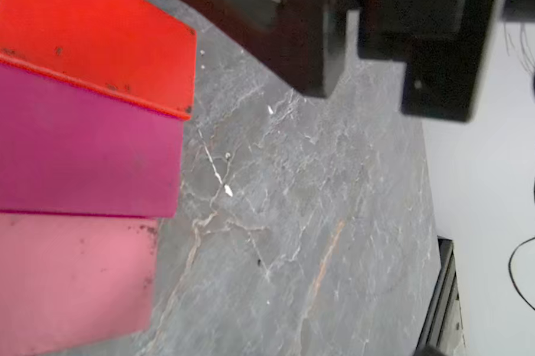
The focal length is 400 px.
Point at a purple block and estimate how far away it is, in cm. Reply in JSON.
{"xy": [48, 147], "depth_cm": 9.0}
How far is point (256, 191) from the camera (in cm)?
17.9
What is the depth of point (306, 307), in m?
0.21
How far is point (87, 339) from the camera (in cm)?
9.5
